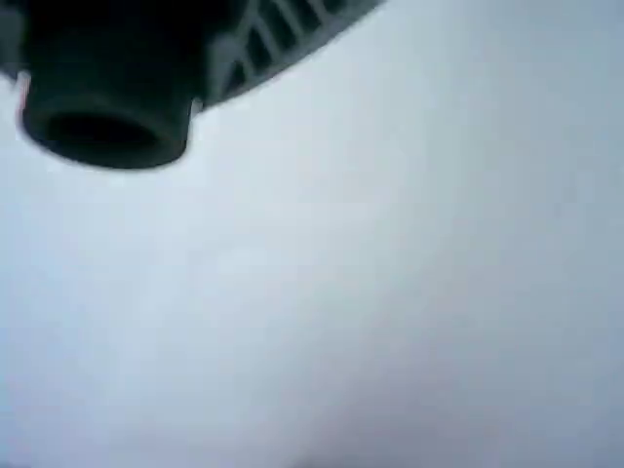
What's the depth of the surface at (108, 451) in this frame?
Approx. 29.1 centimetres.
